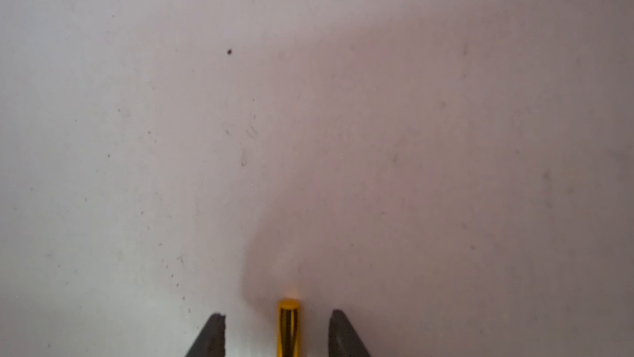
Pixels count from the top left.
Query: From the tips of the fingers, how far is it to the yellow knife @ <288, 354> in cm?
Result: around 1.4 cm
